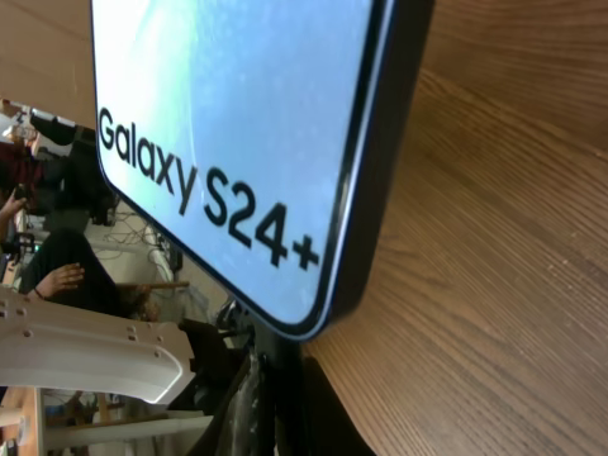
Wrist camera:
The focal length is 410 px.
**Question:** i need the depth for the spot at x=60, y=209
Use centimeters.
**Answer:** 317.3 cm.

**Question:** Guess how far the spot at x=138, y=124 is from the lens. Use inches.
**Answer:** 2.9 in.

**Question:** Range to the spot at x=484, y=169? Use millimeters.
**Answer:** 391 mm.

